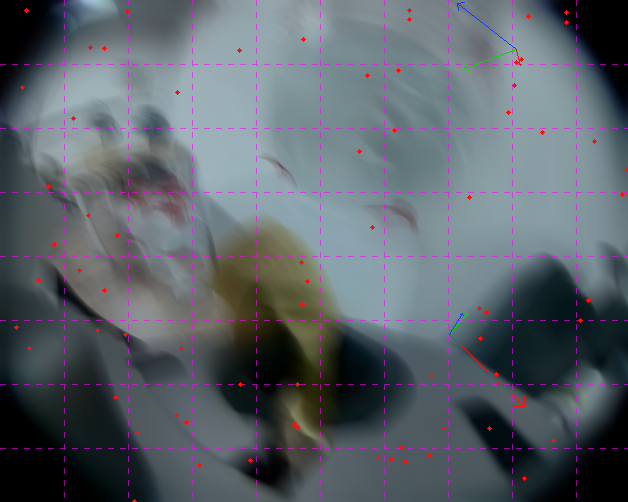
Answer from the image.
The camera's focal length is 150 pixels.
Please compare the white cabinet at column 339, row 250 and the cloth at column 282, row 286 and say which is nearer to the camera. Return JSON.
{"result": "cloth"}
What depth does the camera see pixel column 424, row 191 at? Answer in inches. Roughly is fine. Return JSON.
{"result_in": 5}
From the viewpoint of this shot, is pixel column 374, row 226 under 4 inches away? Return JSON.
{"result": false}
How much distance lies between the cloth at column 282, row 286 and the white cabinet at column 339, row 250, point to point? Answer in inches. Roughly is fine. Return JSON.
{"result_in": 3}
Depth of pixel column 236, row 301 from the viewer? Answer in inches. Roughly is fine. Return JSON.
{"result_in": 3}
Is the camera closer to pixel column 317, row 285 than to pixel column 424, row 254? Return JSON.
{"result": true}
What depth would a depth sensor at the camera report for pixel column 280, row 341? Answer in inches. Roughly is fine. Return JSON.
{"result_in": 3}
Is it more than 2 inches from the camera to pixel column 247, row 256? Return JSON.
{"result": true}
